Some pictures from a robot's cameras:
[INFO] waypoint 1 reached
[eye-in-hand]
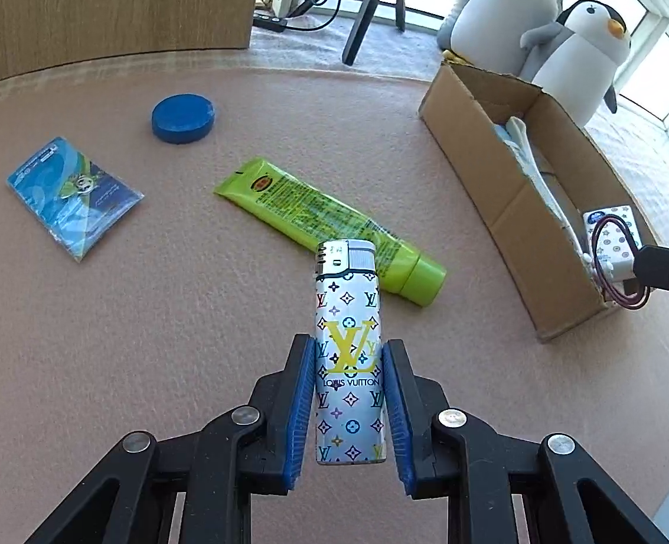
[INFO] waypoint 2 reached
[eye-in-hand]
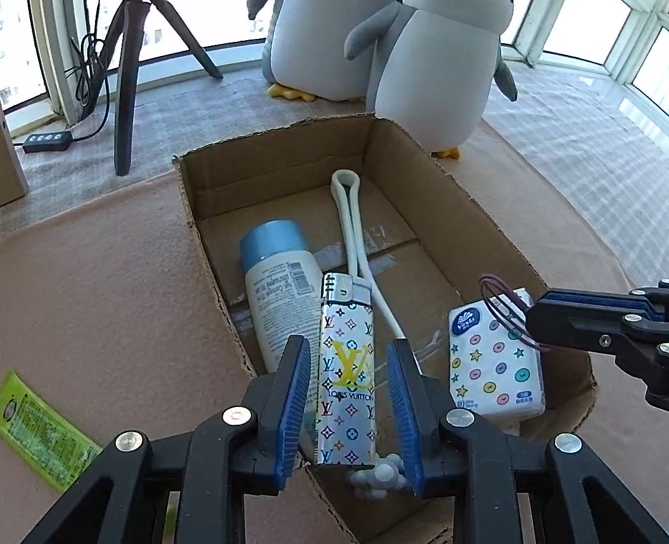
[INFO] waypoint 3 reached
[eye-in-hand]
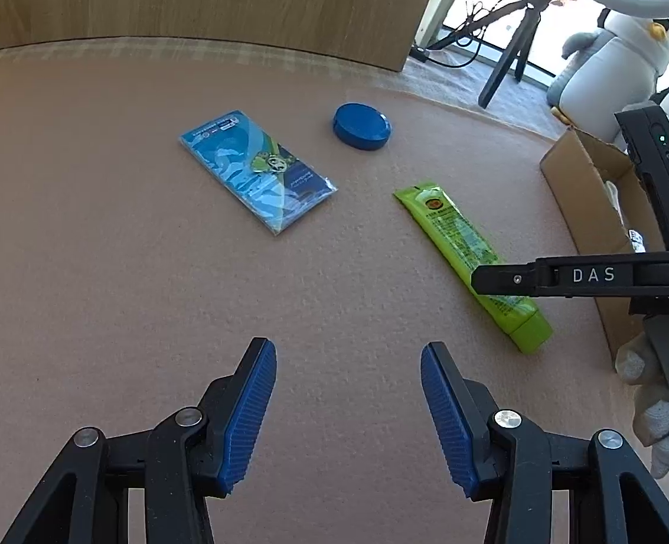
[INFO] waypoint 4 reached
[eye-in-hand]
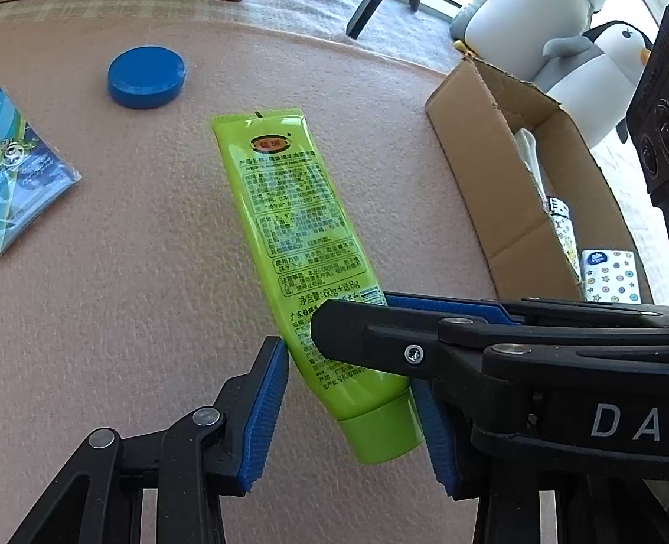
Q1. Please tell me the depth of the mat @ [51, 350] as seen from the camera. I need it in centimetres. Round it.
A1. About 11 centimeters

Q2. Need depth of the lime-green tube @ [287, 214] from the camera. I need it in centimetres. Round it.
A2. About 13 centimeters

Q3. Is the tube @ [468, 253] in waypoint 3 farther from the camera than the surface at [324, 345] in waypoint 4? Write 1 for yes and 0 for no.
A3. 1

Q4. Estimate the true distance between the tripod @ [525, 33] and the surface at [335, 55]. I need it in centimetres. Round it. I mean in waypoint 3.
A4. About 24 centimeters

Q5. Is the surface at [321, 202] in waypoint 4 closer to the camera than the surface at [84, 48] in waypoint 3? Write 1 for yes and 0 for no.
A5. 1

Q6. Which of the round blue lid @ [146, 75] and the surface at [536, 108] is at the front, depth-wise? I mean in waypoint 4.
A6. The round blue lid @ [146, 75]

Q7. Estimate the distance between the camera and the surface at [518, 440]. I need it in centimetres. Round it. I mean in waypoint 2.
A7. About 7 centimeters

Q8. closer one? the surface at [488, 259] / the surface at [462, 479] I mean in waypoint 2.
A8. The surface at [462, 479]

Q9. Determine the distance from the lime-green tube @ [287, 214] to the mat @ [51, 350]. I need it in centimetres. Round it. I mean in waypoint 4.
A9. About 12 centimeters

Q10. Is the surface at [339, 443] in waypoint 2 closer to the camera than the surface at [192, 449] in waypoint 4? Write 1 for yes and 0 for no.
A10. 0

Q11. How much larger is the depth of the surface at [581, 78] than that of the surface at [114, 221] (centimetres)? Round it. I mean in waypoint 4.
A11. About 16 centimeters

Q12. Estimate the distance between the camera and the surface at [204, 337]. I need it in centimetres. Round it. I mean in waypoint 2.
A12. About 22 centimeters

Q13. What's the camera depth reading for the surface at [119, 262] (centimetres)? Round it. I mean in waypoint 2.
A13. About 23 centimeters

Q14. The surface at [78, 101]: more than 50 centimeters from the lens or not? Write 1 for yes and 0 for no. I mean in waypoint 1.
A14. 0

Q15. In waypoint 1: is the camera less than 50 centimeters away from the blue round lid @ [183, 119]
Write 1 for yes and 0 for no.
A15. 1

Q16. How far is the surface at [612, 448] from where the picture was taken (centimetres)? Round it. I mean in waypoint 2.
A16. About 20 centimeters

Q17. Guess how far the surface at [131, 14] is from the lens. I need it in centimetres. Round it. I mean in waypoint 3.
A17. About 27 centimeters

